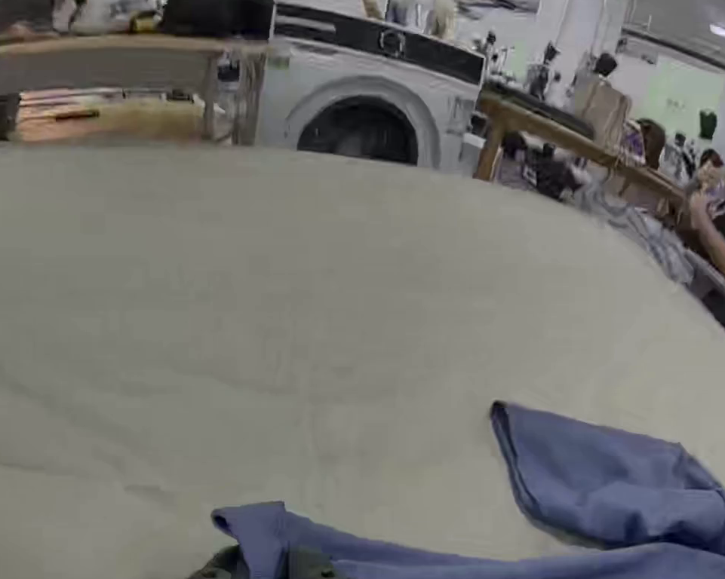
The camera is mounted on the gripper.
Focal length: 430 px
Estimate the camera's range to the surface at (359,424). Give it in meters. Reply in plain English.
Looks like 0.248 metres.
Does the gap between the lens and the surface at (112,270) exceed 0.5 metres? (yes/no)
No
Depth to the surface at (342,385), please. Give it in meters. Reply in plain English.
Somewhere near 0.273 metres.
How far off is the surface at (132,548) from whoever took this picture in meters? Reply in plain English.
0.141 metres or so.
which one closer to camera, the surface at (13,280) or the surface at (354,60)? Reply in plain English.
The surface at (13,280) is in front.
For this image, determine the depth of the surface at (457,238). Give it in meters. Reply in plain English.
Roughly 0.573 metres.
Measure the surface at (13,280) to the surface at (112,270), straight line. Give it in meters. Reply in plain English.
Approximately 0.084 metres.
